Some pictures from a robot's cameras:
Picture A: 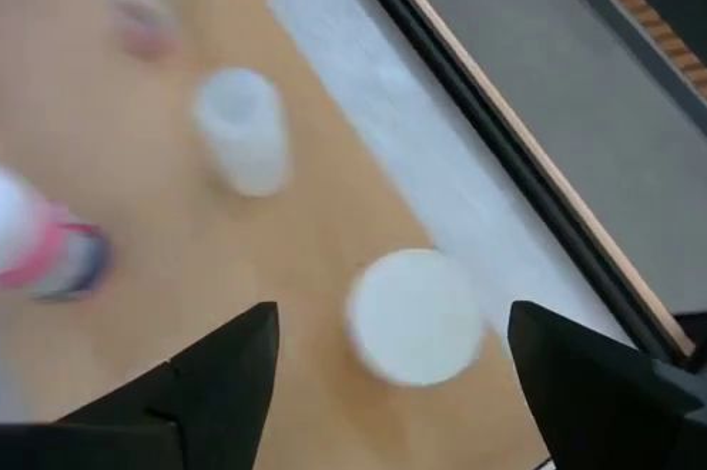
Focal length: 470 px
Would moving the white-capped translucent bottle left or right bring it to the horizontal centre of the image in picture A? right
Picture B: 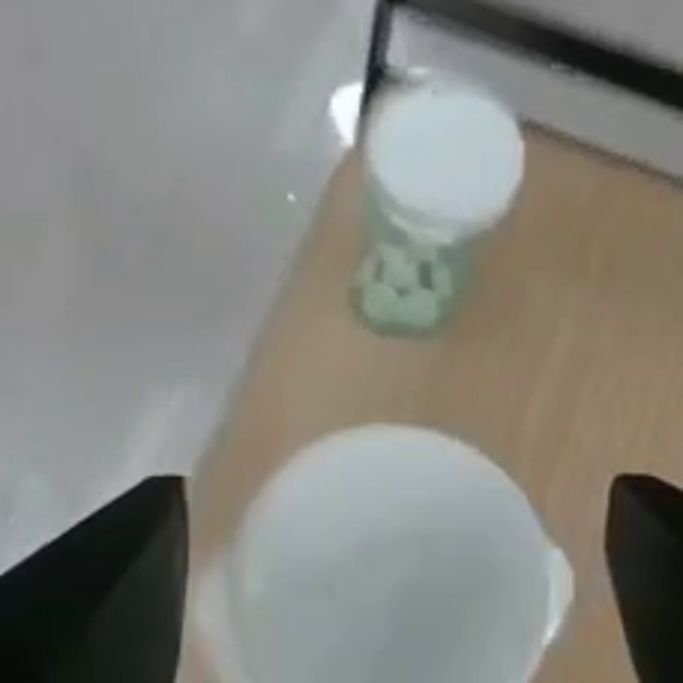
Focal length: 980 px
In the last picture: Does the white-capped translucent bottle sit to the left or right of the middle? right
